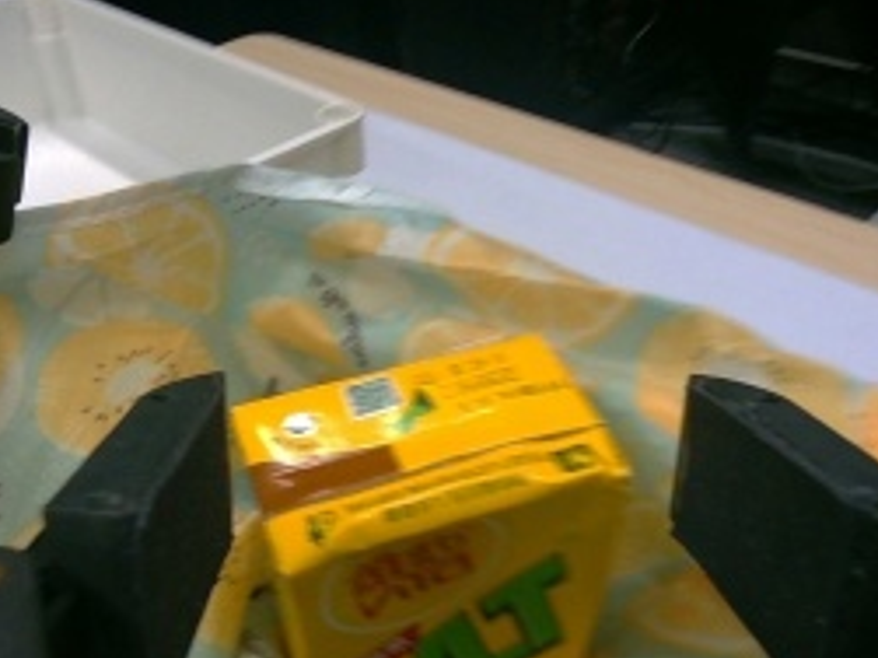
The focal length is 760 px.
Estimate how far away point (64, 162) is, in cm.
45.5
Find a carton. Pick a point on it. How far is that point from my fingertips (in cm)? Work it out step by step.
Where the fingertips would meet: pixel (447, 421), depth ≈ 11.2 cm
Carton: pixel (435, 519), depth ≈ 12.7 cm
Forward = object depth − fingertip depth = 12.7 − 11.2 = 1.5 cm
Right of the fingertips ≈ -0.1 cm
Down from the fingertips ≈ 1.7 cm
Distance = √(forward² + right² + down²) = √(1.5² + (-0.1)² + 1.7²) = 2.3 cm
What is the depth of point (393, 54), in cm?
158.4
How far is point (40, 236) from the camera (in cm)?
19.7
